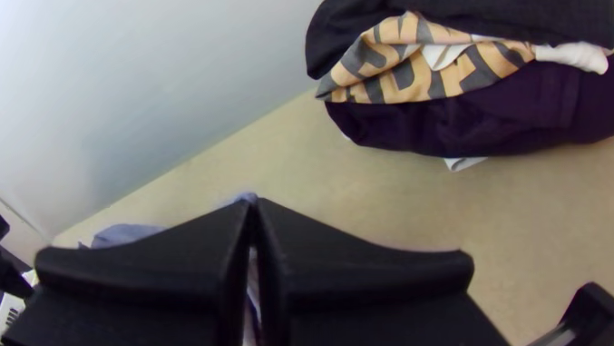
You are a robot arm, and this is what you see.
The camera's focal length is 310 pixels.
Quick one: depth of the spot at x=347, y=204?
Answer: 12.4 inches
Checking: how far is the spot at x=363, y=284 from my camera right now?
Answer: 1.6 inches
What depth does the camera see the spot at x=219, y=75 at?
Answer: 22.4 inches
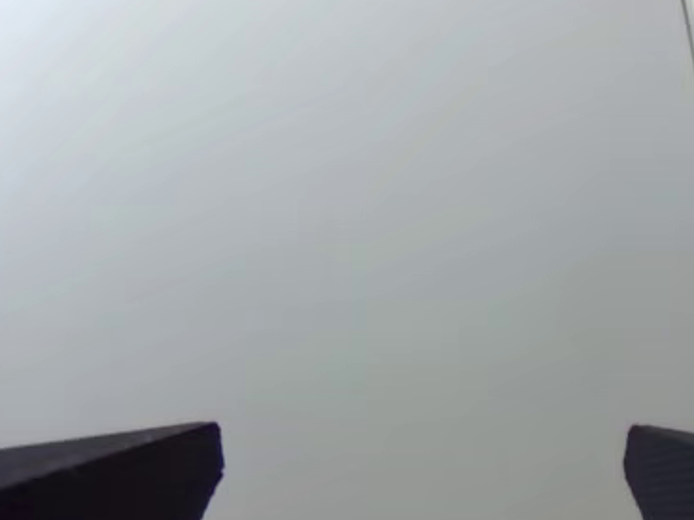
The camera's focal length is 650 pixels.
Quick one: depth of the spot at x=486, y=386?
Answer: 26.9 inches
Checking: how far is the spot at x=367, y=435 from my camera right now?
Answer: 26.1 inches
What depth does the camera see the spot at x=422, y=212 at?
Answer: 28.3 inches
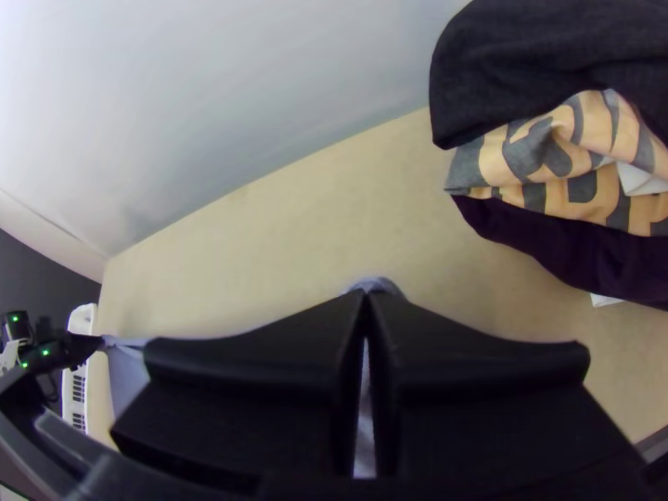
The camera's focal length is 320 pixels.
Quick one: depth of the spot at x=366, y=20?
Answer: 13.1 inches
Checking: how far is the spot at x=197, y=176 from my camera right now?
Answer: 24.5 inches
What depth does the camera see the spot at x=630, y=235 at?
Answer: 5.0 inches
